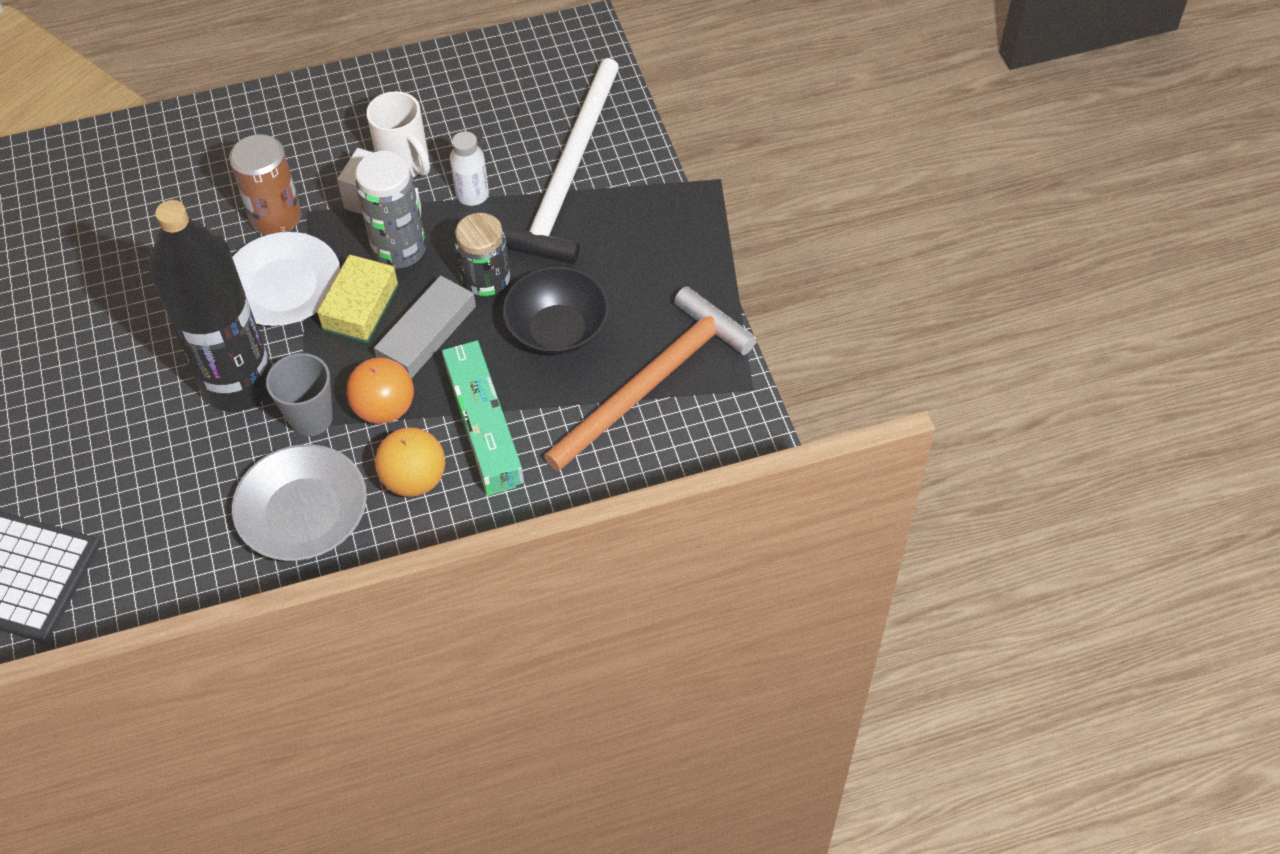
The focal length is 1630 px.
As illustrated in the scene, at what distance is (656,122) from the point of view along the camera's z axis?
2.17 meters

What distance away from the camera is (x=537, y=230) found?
2.03 metres

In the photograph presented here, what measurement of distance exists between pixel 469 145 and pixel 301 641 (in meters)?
0.81

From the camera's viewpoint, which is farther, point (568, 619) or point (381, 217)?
point (381, 217)

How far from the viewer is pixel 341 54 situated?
135.90 inches

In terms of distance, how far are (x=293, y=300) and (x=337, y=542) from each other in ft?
1.19

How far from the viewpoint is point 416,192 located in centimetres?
205.7

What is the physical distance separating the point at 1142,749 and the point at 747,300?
1079 mm

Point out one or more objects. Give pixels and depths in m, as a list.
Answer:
- jar (390,209): 1.936 m
- plate (299,502): 1.851 m

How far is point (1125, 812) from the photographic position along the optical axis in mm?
2531

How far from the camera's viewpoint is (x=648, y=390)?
1913mm

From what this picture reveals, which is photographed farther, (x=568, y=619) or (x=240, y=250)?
(x=240, y=250)

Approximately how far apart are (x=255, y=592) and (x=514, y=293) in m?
0.47

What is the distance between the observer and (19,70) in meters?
2.80

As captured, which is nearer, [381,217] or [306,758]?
[306,758]

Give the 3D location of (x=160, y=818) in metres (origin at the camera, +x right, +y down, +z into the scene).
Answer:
(-0.477, 0.390, 1.621)

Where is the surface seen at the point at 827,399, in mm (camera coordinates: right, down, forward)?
(340, -50, 2957)

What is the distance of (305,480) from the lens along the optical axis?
1.87m
